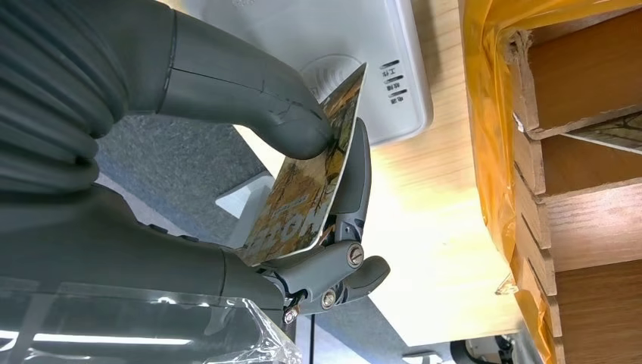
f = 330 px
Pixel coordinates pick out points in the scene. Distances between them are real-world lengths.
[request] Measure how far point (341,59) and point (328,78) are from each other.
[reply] 1.1 cm
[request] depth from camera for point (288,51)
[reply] 14.8 cm
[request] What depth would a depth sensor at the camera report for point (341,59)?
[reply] 14.7 cm
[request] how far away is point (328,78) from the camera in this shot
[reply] 15.5 cm
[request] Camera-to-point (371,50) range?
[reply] 14.2 cm
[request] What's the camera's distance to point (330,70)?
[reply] 15.1 cm
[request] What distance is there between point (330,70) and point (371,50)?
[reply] 2.1 cm
